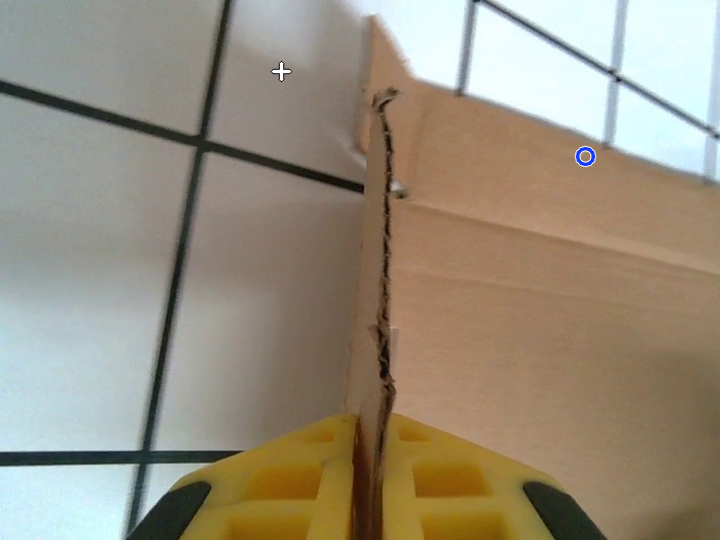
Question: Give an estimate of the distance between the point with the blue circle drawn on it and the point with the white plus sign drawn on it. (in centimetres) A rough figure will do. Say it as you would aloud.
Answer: sixteen centimetres

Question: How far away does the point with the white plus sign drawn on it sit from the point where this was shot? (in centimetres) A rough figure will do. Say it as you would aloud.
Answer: sixteen centimetres

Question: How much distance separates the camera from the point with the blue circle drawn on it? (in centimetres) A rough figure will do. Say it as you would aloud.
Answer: twenty-three centimetres

